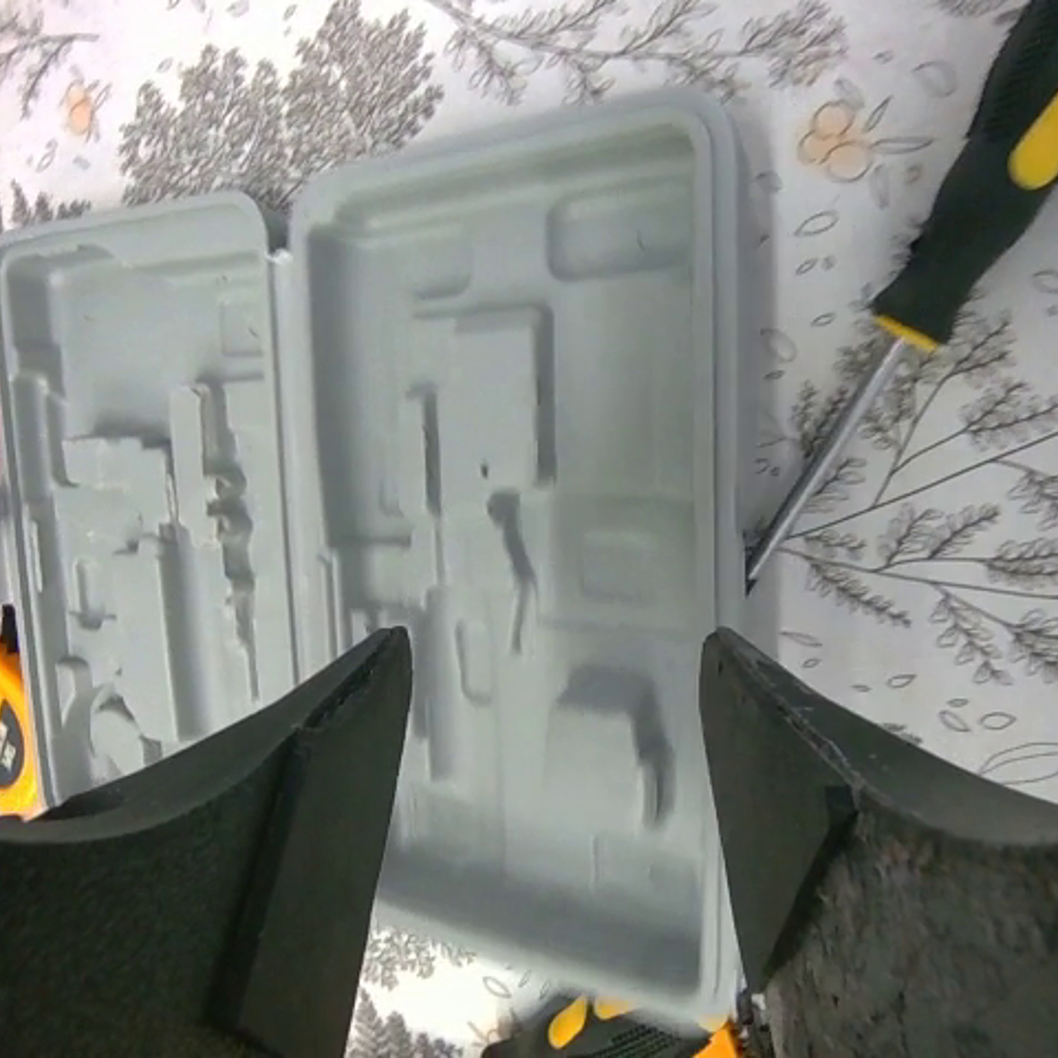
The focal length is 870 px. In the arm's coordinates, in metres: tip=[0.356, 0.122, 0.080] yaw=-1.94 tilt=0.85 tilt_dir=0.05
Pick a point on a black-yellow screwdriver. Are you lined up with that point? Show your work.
Black-yellow screwdriver: pixel (990, 166)
Going straight down, the gripper lands at: (681, 582)
Error right in the picture ≈ 0.065 m
Error up in the picture ≈ 0.086 m
Picture right, in the arm's axes = (cos(yaw), sin(yaw)) = (cos(-1.94), sin(-1.94)) = (-0.361, -0.933)
Picture up, in the arm's axes = (-sin(yaw), cos(yaw)) = (0.933, -0.361)
Move = error right × picture right + error up × picture up = 0.065 × (-0.361, -0.933) + 0.086 × (0.933, -0.361) = (0.057, -0.092) m
New position = tip + move = (0.356, 0.122) + (0.057, -0.092) = (0.413, 0.030) m
Length of the move = √(0.057² + (-0.092)²) = 0.108 m
Lined up (within 0.02 m)? 0.108 ≥ 0.02, so no
